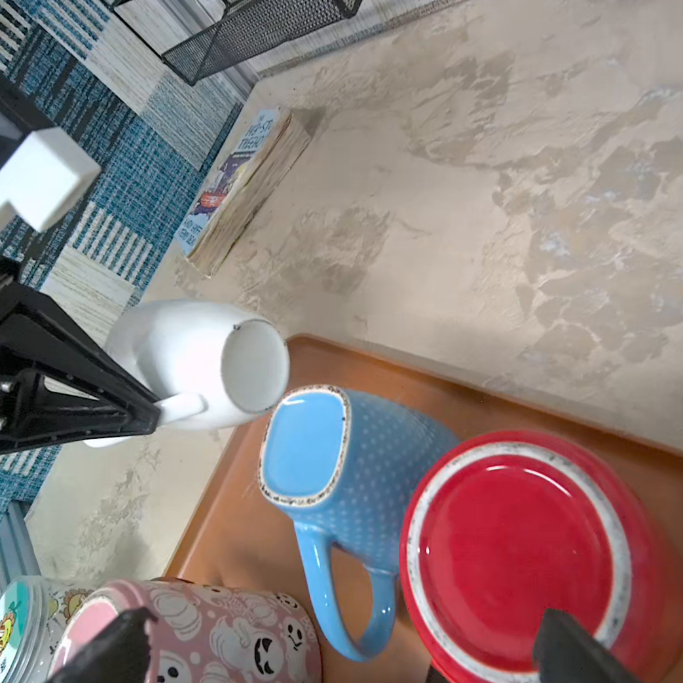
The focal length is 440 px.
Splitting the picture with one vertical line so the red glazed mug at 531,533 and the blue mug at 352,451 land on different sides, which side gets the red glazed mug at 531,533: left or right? right
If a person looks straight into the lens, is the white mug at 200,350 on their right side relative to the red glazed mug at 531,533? yes
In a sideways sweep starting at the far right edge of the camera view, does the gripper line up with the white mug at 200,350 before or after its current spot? after
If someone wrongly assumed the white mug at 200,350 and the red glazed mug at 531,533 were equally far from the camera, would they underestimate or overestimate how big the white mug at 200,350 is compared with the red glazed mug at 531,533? underestimate
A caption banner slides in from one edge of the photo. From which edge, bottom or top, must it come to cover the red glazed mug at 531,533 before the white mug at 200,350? bottom
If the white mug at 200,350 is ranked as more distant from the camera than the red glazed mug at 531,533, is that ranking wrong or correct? correct
